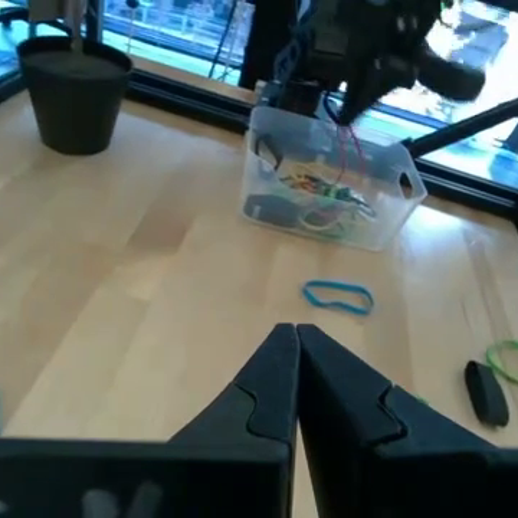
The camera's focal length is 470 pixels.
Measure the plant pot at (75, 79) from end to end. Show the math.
Actual span ≈ 11.0 cm
Edges: (56, 150), (75, 53)
Span in pixels = √((75 − 56)² + (150 − 53)²) = 99 px
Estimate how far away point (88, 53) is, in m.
0.535
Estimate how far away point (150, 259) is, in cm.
44.2
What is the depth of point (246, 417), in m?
0.063
